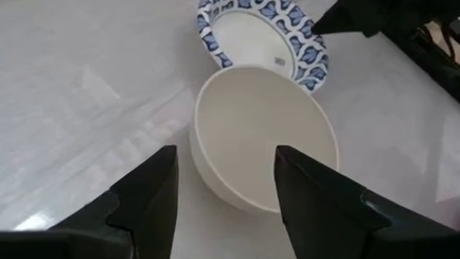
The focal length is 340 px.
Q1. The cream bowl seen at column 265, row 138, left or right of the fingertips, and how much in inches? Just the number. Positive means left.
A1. -3.0

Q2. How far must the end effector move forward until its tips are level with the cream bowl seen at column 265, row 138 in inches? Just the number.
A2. 11.1

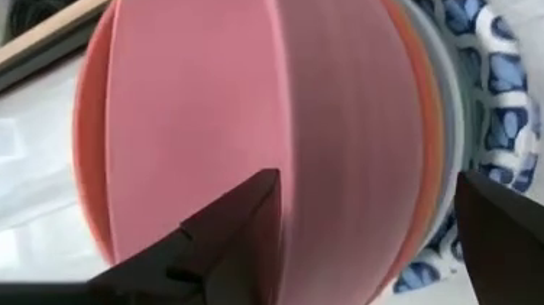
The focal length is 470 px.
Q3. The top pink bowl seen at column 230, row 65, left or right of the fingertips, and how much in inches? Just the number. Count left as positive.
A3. 2.0

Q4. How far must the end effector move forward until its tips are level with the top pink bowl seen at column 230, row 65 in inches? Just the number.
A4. 3.9

